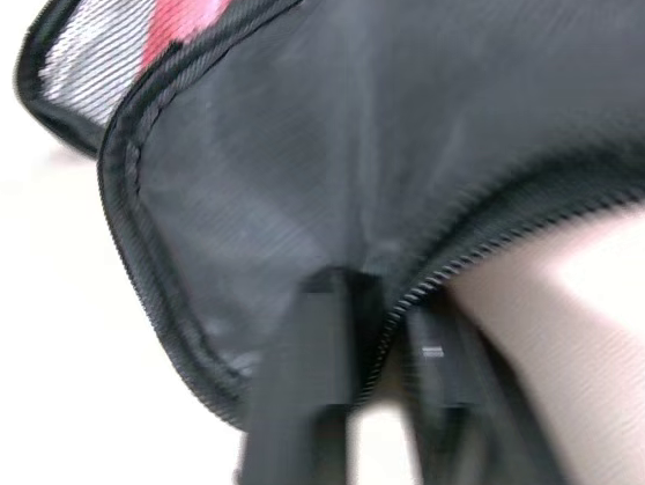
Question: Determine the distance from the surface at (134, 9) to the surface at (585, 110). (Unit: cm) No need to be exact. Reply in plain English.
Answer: About 16cm, straight-line.

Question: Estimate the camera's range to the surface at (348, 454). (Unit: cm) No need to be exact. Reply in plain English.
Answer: It's roughly 6cm from the lens.

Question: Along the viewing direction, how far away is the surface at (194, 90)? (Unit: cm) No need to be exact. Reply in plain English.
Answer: It's 13cm away.

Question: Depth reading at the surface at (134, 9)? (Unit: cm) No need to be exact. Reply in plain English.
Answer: About 17cm from the camera.

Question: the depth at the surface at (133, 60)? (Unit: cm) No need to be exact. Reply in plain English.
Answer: Roughly 17cm from the viewpoint.

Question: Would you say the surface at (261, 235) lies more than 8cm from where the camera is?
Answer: Yes

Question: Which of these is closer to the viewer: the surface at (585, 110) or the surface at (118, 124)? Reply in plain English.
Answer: That would be the surface at (585, 110).

